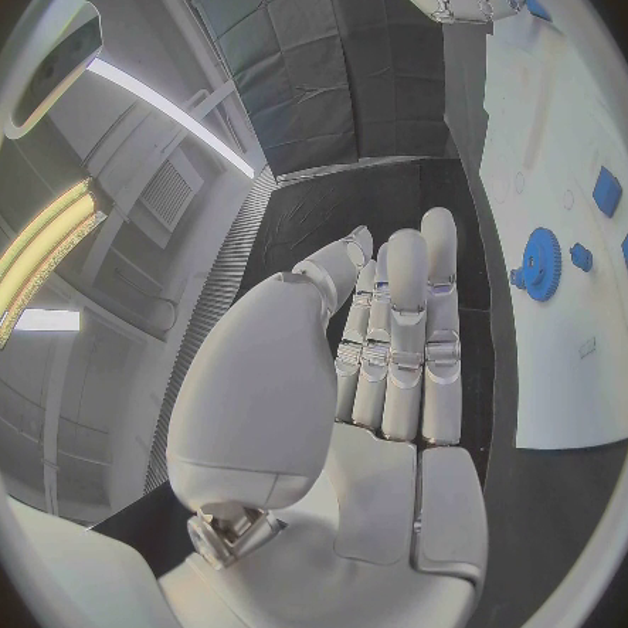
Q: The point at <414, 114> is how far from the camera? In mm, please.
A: Approximately 789 mm
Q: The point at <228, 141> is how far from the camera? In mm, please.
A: Approximately 2017 mm
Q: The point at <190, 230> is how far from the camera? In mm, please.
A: Approximately 1535 mm
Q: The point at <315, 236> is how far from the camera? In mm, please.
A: Approximately 1024 mm
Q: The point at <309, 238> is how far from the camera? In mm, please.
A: Approximately 1033 mm
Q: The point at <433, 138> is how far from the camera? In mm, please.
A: Approximately 851 mm
